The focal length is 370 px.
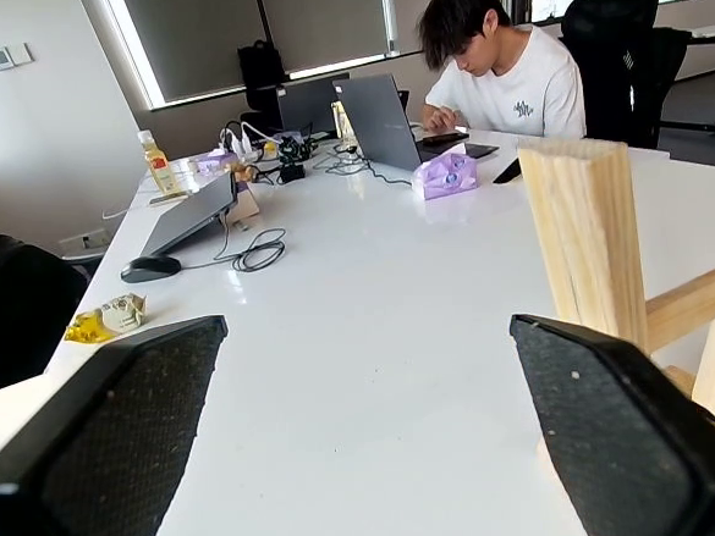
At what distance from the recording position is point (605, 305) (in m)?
0.164

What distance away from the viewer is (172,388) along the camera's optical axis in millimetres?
72

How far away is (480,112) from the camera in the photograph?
4.083 feet

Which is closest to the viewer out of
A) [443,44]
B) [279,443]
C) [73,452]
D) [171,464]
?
[73,452]

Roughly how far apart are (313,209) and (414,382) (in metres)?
0.619

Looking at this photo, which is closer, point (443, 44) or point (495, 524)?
point (495, 524)

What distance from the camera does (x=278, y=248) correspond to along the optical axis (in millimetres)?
737

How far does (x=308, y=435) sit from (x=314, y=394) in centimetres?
4.9

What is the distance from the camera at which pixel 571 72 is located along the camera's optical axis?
3.442ft

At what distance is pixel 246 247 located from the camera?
771 mm

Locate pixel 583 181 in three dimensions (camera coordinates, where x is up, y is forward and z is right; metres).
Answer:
(0.034, 0.151, 0.089)

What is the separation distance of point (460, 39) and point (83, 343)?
108.6cm

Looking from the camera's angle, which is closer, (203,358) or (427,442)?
(203,358)

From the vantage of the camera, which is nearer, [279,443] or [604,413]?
[604,413]

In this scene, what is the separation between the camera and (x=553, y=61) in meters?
1.057

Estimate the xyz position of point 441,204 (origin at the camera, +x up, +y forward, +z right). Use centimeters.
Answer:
(13.3, 79.6, 17.8)

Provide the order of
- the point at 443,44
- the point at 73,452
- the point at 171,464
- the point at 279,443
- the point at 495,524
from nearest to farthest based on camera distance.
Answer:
the point at 73,452, the point at 171,464, the point at 495,524, the point at 279,443, the point at 443,44

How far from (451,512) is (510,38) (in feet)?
3.937

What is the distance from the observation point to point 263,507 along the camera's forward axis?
10.94 inches

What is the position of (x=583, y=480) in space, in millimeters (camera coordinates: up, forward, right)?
(-39, 66, 42)

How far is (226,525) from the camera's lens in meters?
0.269

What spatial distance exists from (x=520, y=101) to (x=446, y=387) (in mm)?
1052

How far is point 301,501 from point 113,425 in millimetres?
273
